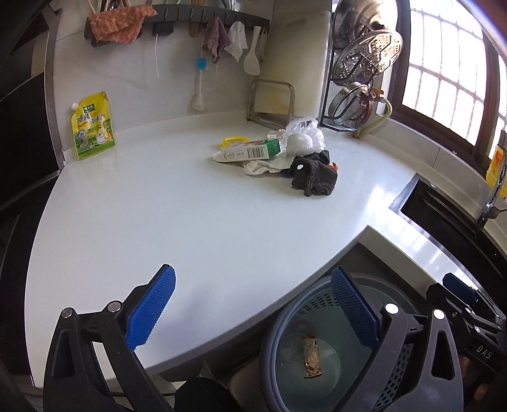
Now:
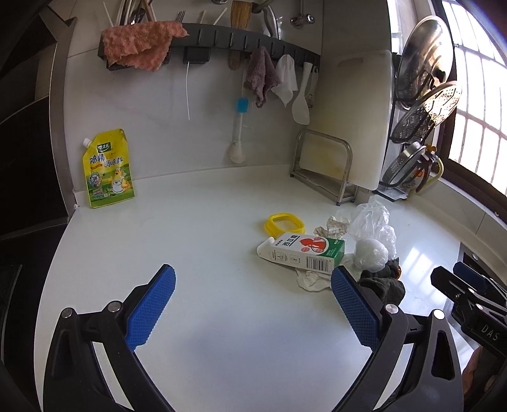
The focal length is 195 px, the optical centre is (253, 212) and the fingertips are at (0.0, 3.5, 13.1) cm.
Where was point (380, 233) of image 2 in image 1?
[306, 130]
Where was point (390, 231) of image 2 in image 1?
[317, 130]
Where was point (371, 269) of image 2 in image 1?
[300, 154]
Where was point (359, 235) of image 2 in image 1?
[290, 134]
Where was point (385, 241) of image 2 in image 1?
[310, 135]
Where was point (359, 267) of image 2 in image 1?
[290, 153]
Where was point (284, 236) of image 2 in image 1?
[233, 144]
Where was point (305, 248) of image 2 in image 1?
[246, 145]
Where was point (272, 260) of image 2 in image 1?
[224, 161]
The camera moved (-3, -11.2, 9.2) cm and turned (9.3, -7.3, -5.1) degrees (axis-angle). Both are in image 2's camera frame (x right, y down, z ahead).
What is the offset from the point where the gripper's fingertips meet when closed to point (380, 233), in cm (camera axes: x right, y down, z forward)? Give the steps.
In image 1: (306, 130)
Lens distortion: too large to triangulate
Depth by eye ≈ 22.7 cm
Right of the camera ≈ 17.6 cm
Down from the camera ≈ 3.0 cm
Offset = (right, down, depth) - fingertips = (17.6, 3.0, 22.7) - (0.0, 3.5, 13.1) = (17.6, -0.5, 9.6) cm
Between the fingers? no
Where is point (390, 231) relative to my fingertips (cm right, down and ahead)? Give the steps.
In image 1: (317, 130)
Lens distortion: too large to triangulate
Depth by eye ≈ 22.8 cm
Right of the camera ≈ 19.6 cm
Down from the camera ≈ 2.8 cm
Offset = (right, down, depth) - fingertips = (19.6, 2.8, 22.8) - (0.0, 3.5, 13.1) = (19.6, -0.7, 9.7) cm
Between the fingers? no
